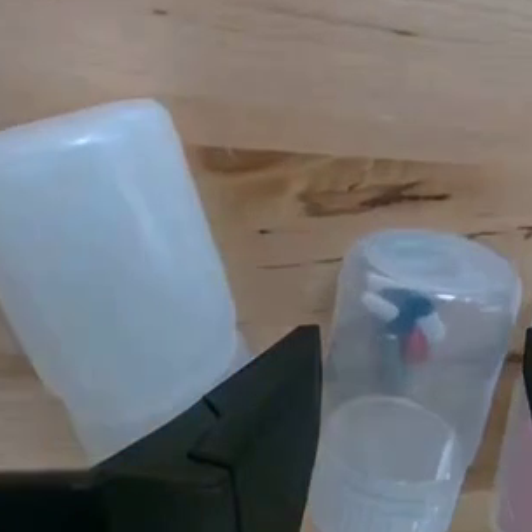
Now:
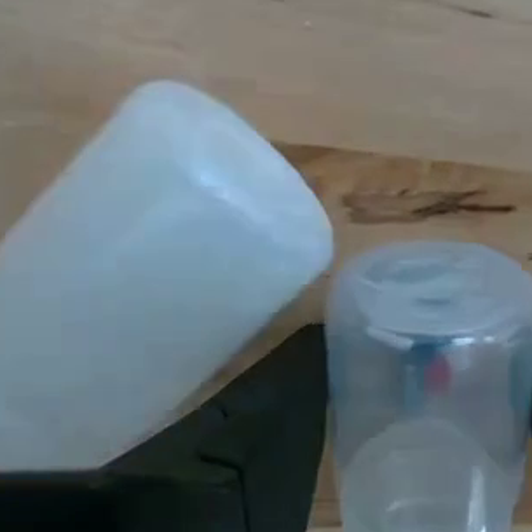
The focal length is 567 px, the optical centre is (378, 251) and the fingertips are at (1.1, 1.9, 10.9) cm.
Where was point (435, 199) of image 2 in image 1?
[379, 192]
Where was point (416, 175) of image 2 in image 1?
[361, 172]
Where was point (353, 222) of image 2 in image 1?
[309, 215]
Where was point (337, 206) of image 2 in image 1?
[294, 203]
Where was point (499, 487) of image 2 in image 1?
[461, 449]
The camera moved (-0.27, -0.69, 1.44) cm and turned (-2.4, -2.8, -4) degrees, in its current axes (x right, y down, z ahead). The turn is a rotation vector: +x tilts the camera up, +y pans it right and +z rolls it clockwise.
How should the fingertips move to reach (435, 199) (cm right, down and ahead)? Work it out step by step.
In image 1: (379, 192)
Lens distortion: small
Without the rotation = (379, 192) rotated by (2.4, 2.8, 4) degrees = (412, 169)
Shift in y = 169 - 199 = -30 px
Pixels from centre = 169 - 251 = -82 px
Depth = (focal length × move down - pixels from centre × move ahead) / shift = (567 × (-0.69) - (-82) × 1.44) / (-30) = (-391.23 - (-118.08)) / (-30) = -273.15 / (-30) = 9.1 cm
Right of the camera = (x - centre x) × depth / focal length = (435 - 378) × 9.1 / 567 = 0.9 cm
Down from the camera = (y - centre y) × depth / focal length = (199 - 251) × 9.1 / 567 = -0.8 cm
From the fingertips = (right, down, depth) - fingertips = (0.9, -0.8, 9.1) - (1.1, 1.9, 10.9) = (-0.2, -2.7, -1.8) cm
Would the fingertips close on that exact spot? no
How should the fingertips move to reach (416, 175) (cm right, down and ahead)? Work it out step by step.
In image 1: (361, 172)
Lens distortion: small
Without the rotation = (361, 172) rotated by (2.4, 2.8, 4) degrees = (395, 148)
Shift in y = 148 - 175 = -27 px
Pixels from centre = 148 - 251 = -103 px
Depth = (focal length × move down - pixels from centre × move ahead) / shift = (567 × (-0.69) - (-103) × 1.44) / (-27) = (-391.23 - (-148.32)) / (-27) = -242.91 / (-27) = 9.0 cm
Right of the camera = (x - centre x) × depth / focal length = (416 - 378) × 9.0 / 567 = 0.6 cm
Down from the camera = (y - centre y) × depth / focal length = (175 - 251) × 9.0 / 567 = -1.2 cm
From the fingertips = (right, down, depth) - fingertips = (0.6, -1.2, 9.0) - (1.1, 1.9, 10.9) = (-0.5, -3.1, -1.9) cm
Would the fingertips close on that exact spot? no
